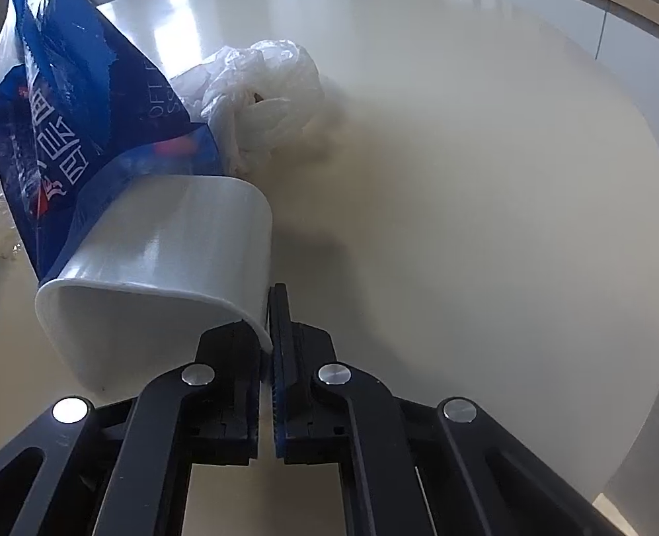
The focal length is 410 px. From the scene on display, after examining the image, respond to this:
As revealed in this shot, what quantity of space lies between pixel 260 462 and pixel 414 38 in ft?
1.09

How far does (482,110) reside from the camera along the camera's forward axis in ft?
0.78

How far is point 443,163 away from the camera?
20.7 cm

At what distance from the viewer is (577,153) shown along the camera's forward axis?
21.1cm

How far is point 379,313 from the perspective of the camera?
156 millimetres

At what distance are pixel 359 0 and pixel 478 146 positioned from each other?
0.928ft

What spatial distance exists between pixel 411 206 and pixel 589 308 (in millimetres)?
97

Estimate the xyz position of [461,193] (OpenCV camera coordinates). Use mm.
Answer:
(66, -35, 193)

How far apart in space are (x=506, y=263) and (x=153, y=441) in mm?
154

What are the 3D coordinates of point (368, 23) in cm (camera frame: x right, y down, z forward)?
(4.4, -22.4, 33.2)

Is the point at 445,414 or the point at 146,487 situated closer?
the point at 146,487

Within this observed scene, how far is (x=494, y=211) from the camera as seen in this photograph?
18.5 cm

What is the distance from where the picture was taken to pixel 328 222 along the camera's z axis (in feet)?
0.60

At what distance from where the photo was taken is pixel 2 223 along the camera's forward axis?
0.16 metres

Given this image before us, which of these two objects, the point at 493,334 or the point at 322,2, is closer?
the point at 493,334

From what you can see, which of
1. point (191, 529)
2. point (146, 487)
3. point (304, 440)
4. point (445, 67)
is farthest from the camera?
point (445, 67)

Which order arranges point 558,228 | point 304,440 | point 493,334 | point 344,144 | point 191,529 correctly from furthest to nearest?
point 344,144
point 558,228
point 493,334
point 191,529
point 304,440

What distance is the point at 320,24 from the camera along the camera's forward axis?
33.3 centimetres

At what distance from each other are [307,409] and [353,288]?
8.7 centimetres

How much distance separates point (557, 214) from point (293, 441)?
0.567 ft

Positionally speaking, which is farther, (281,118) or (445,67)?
(445,67)

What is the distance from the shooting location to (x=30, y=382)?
0.426 ft

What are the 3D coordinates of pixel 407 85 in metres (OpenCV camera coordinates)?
(0.057, -0.122, 0.257)
